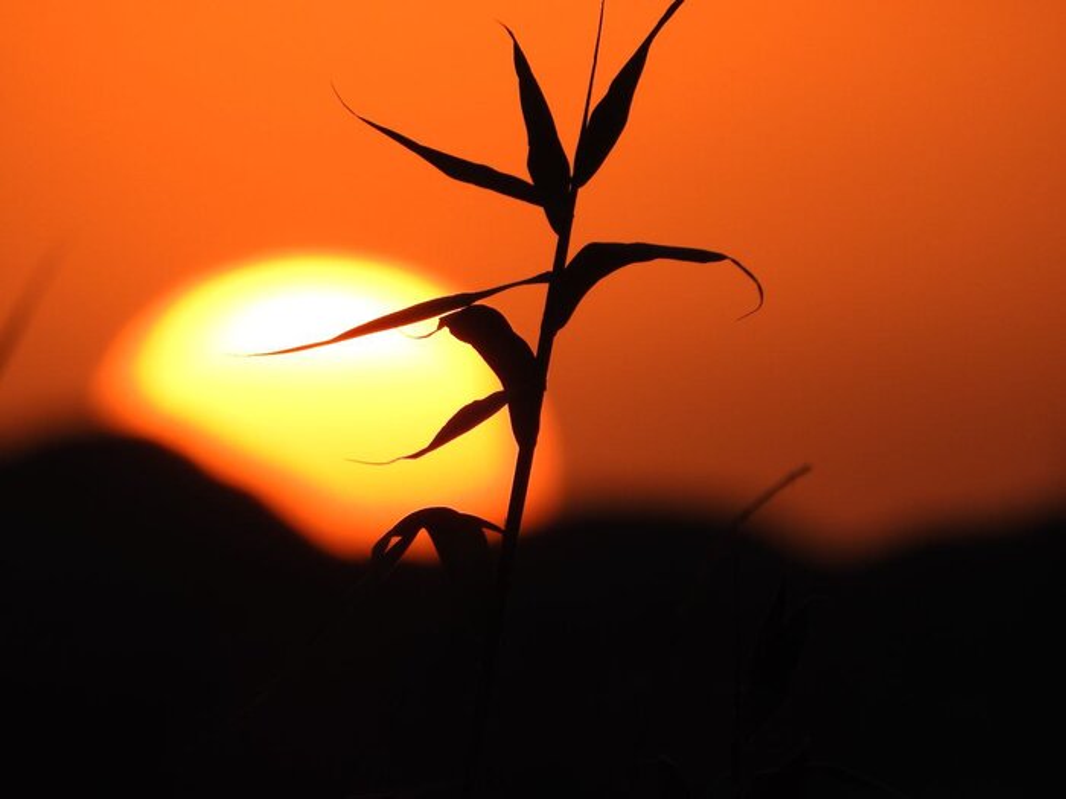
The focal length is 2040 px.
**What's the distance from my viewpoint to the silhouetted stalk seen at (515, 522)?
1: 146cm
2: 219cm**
1

